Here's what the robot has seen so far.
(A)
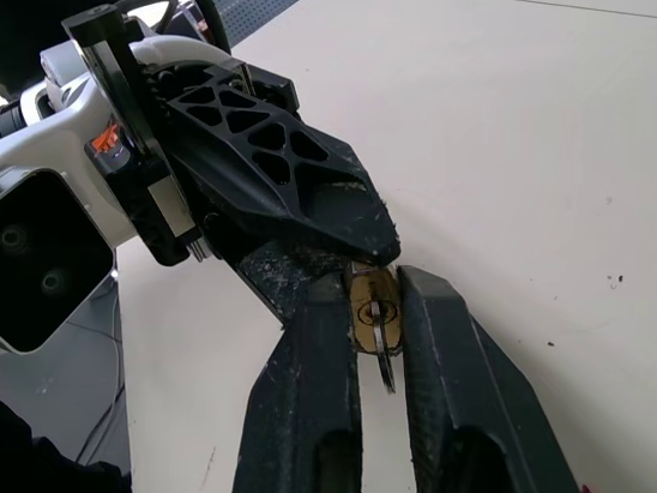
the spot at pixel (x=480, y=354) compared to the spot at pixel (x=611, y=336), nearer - the spot at pixel (x=480, y=354)
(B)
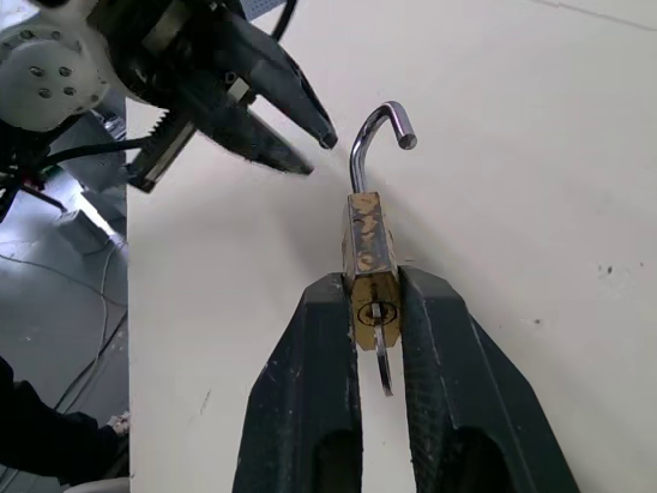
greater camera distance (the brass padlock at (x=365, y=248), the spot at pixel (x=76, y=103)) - the spot at pixel (x=76, y=103)
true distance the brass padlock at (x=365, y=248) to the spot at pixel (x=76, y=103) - 0.20 meters
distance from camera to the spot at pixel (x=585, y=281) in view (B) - 0.19 meters
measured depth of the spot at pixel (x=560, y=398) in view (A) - 0.17 meters
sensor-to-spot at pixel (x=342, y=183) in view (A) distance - 0.10 meters
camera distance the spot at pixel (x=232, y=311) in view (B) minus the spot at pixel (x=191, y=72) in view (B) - 0.09 meters
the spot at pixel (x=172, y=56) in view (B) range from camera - 0.17 meters
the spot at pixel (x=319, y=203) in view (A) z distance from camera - 0.09 meters
